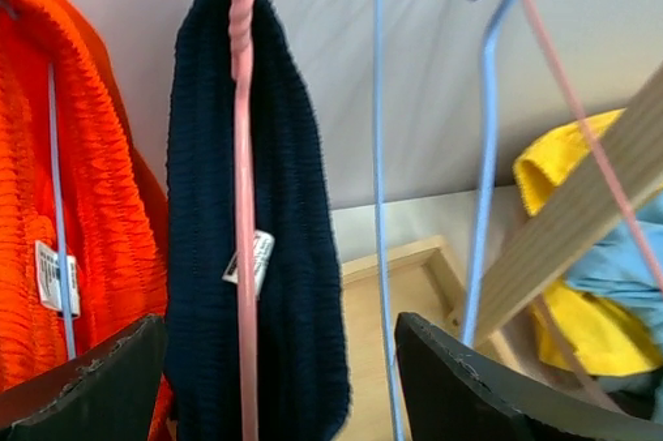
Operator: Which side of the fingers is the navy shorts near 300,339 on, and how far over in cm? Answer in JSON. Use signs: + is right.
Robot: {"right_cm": 0.9}
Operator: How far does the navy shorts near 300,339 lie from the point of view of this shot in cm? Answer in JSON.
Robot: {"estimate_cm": 22.5}
